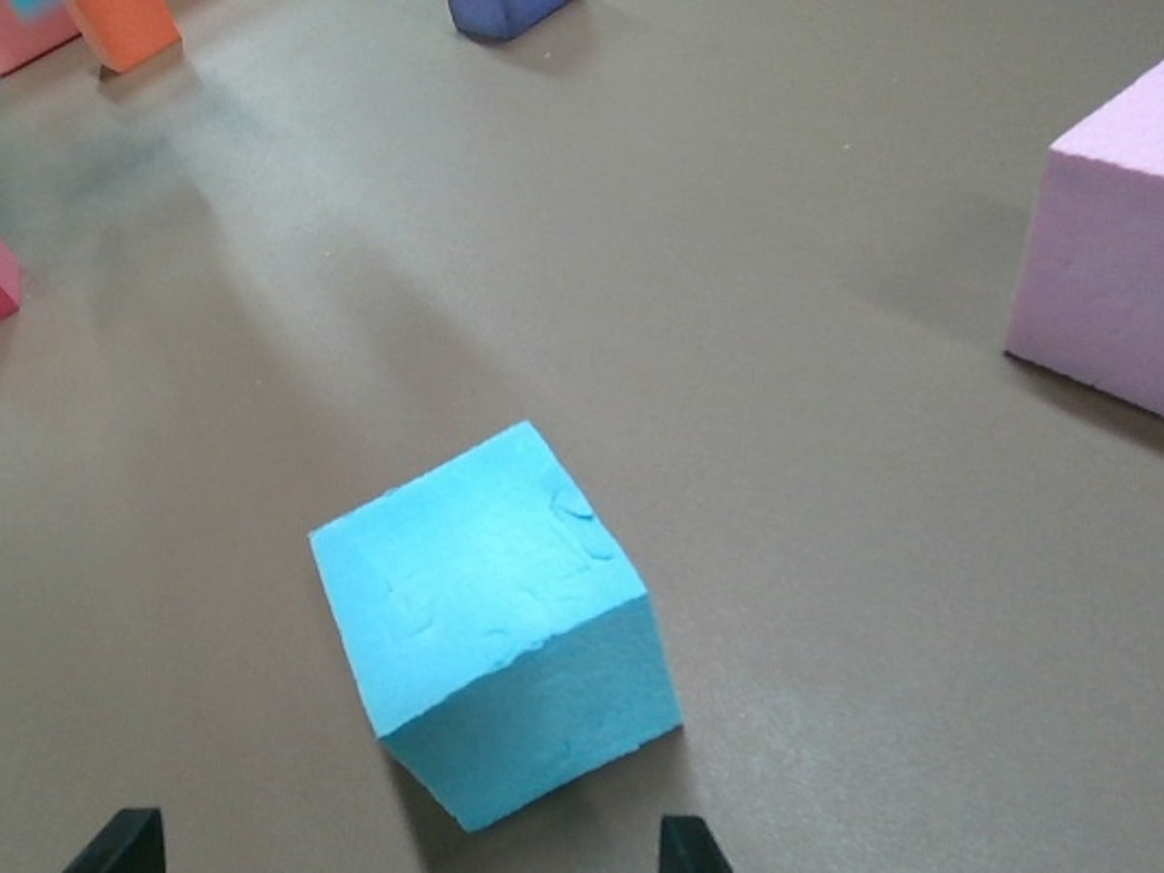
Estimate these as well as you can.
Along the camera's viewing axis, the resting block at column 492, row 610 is 17.3cm out.
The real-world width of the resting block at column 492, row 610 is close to 6.0cm.
